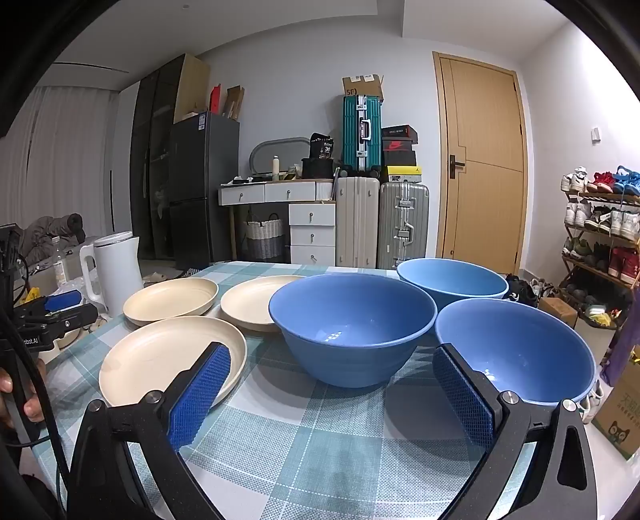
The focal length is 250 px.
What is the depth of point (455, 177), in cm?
217.6
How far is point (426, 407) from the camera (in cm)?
21.9
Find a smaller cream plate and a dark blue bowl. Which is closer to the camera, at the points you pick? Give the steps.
Smaller cream plate: pixel (185, 297), depth ≈ 47.2 cm
Dark blue bowl: pixel (352, 329), depth ≈ 34.9 cm
Depths: 34.9 < 47.2
Answer: dark blue bowl
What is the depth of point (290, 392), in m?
0.252
